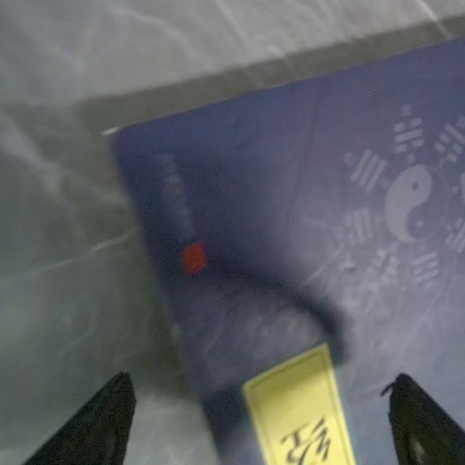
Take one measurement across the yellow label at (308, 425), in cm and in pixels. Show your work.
True size ~ 3.0 cm
Endpoints: (258, 437), (344, 417)
Size in pixels = sqrt((344 - 258)**2 + (437 - 417)**2) = 88 px
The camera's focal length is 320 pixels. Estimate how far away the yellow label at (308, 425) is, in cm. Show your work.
Distance = focal length * true size / size in pixels = 320 * 3.0 / 88 = 10.9 cm
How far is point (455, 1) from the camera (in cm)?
10.2
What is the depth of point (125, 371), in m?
0.101
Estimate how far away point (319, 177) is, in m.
0.092
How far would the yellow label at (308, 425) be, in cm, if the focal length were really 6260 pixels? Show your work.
Distance = focal length * true size / size in pixels = 6260 * 3.0 / 88 = 213.4 cm
